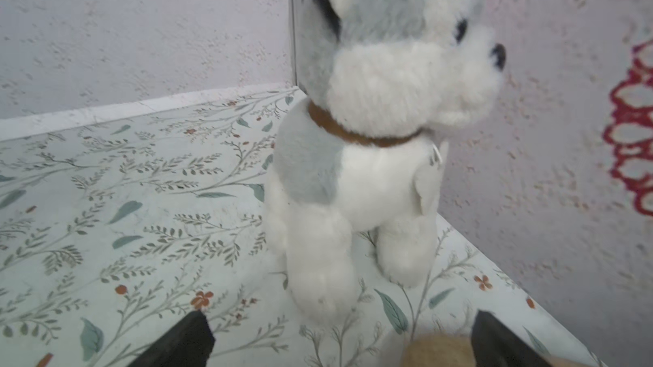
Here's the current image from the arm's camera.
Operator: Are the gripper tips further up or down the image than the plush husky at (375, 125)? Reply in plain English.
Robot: In the image, the gripper tips appear further down.
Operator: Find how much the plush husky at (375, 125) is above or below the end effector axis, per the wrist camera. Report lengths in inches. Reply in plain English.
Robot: Just 1.9 inches up.
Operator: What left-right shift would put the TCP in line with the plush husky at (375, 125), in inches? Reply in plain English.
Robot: Looks like 0.6 inches to the right.
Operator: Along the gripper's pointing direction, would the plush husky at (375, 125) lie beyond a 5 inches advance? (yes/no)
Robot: no
